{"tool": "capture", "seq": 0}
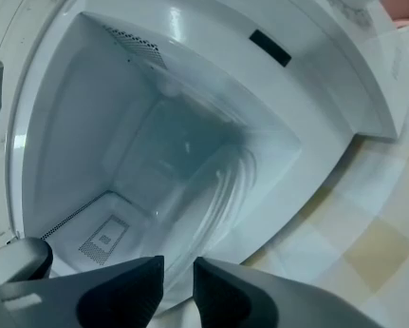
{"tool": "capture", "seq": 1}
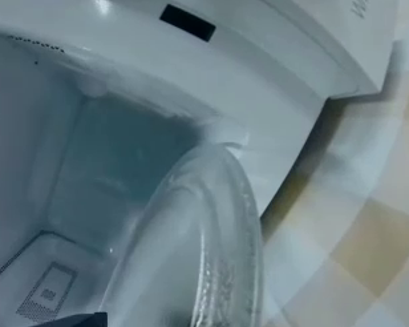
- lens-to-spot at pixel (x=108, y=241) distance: 33.8 centimetres
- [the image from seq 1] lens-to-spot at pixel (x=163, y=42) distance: 8.8 centimetres
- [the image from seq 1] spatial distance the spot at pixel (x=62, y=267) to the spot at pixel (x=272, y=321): 35.3 centimetres
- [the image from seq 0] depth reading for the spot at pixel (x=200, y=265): 8.2 centimetres
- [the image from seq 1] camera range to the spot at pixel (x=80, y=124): 29.7 centimetres
